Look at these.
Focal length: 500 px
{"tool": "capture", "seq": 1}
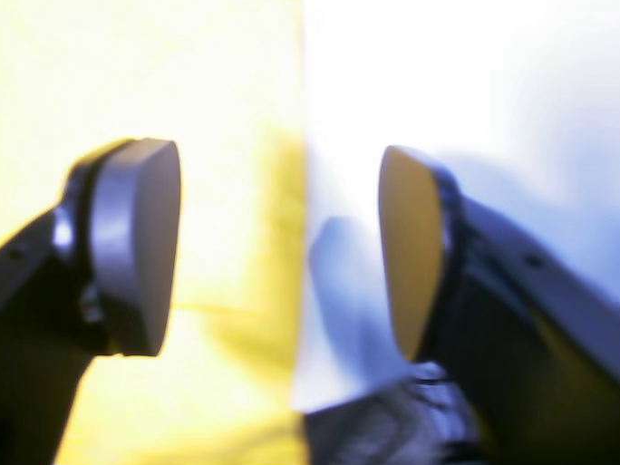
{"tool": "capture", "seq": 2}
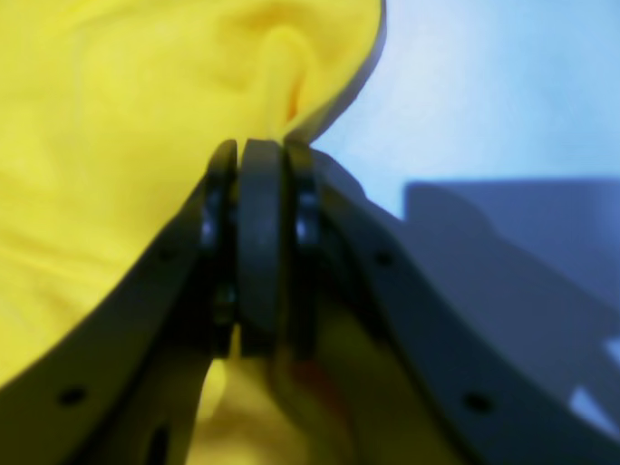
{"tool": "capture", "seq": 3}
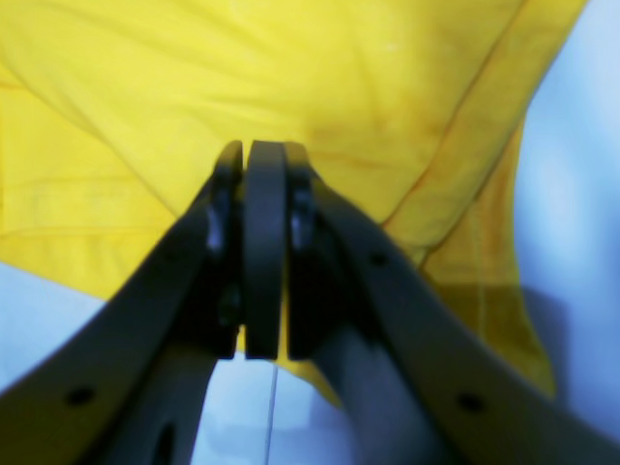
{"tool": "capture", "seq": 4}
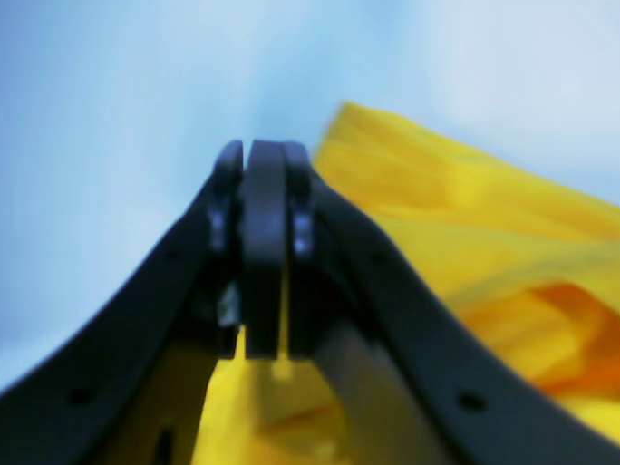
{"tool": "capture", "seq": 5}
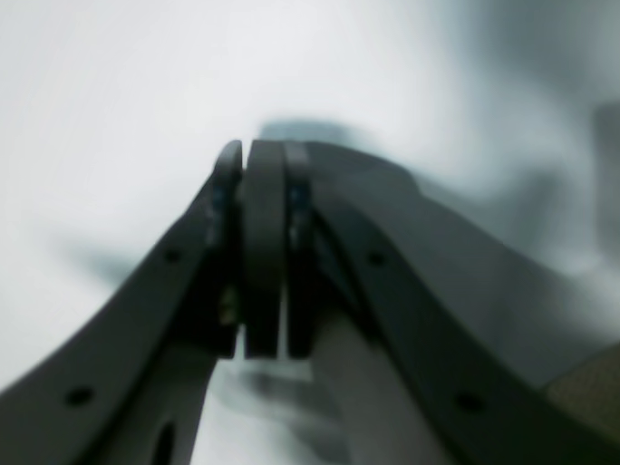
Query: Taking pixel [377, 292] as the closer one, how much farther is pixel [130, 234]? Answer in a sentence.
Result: My estimate is 6.0 cm.
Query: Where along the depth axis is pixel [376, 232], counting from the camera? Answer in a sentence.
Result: Its depth is about 9.1 cm.
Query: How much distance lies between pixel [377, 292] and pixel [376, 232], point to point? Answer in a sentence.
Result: That's roughly 1.7 cm.
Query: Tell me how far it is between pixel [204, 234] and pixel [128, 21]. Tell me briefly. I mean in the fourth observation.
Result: Just about 27.6 cm.
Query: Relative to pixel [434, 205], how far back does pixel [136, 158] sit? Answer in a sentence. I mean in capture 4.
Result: My estimate is 7.3 cm.
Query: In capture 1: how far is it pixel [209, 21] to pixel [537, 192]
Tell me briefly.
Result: approx 13.5 cm
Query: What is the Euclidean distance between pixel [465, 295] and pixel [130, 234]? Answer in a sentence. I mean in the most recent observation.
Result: It's about 9.0 cm.
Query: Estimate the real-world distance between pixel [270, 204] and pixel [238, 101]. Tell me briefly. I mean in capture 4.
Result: approx 19.0 cm
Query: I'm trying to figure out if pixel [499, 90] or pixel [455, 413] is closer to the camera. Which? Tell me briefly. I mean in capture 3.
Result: Looks like pixel [455, 413].
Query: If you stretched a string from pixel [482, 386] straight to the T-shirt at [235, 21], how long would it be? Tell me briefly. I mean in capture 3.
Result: ~17.1 cm
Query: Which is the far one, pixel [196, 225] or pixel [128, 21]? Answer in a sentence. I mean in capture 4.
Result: Pixel [128, 21], it's more distant.
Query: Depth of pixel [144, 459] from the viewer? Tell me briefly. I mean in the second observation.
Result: 6.6 cm.
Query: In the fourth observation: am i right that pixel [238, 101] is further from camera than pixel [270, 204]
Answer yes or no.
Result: yes
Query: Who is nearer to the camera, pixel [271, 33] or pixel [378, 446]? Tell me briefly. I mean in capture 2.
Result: Looks like pixel [378, 446].
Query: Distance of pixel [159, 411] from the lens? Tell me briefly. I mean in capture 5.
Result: Roughly 6.7 cm.
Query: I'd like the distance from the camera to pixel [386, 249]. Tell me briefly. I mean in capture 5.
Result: Somewhere near 8.7 cm.
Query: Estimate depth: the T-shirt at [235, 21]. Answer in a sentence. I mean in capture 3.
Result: I'd say 19.1 cm.
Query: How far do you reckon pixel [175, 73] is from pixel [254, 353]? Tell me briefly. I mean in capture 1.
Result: Estimated: 11.8 cm.
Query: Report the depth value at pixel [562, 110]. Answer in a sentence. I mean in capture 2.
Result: I'd estimate 11.2 cm.
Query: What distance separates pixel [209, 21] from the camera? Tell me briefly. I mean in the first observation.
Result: About 19.3 cm from the camera.
